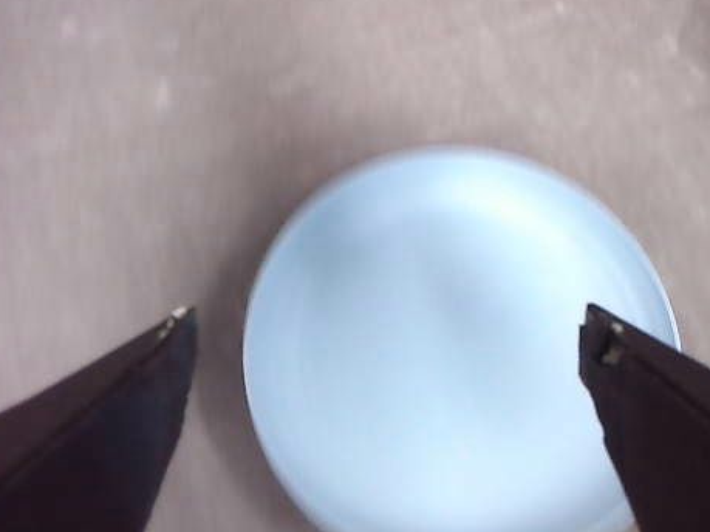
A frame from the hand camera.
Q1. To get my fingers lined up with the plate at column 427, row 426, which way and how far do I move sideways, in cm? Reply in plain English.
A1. 1.8 cm right, approximately.

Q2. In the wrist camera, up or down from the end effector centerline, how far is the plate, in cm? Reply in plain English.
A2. Target offset 14.7 cm down.

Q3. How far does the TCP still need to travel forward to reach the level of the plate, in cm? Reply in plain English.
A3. 15.3 cm forward.

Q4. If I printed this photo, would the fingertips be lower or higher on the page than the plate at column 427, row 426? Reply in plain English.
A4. In the photo, the fingertips appear higher than the plate at column 427, row 426.

